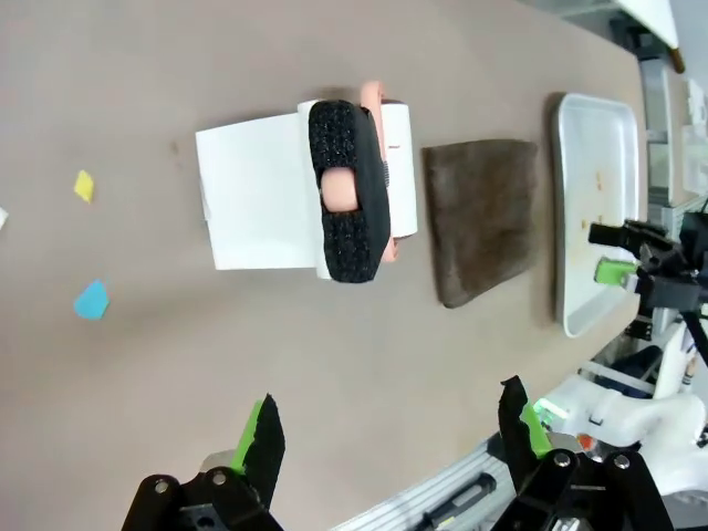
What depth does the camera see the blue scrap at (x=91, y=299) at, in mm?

246mm

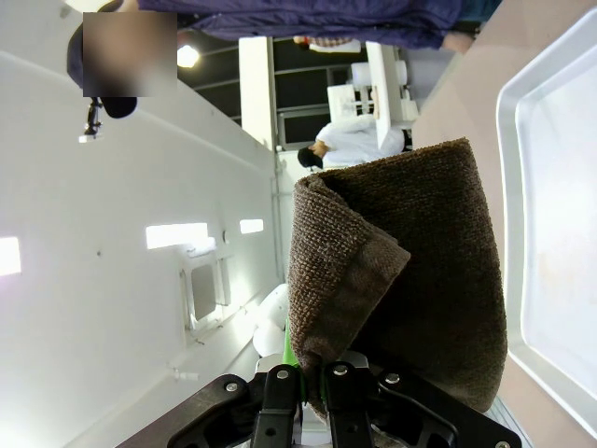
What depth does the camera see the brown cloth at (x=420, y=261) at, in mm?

114mm

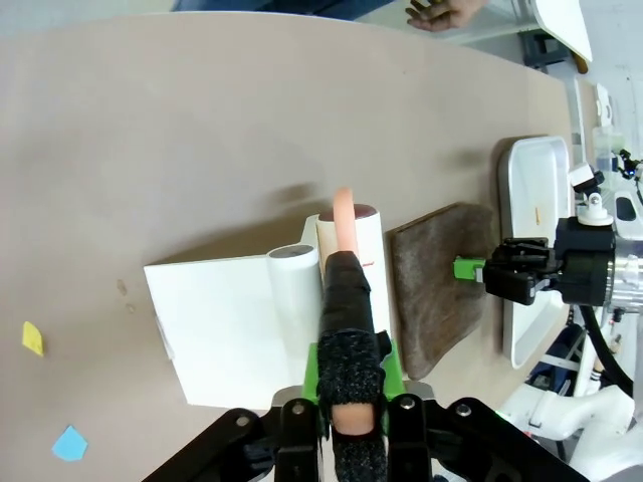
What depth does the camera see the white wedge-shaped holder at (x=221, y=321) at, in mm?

206mm

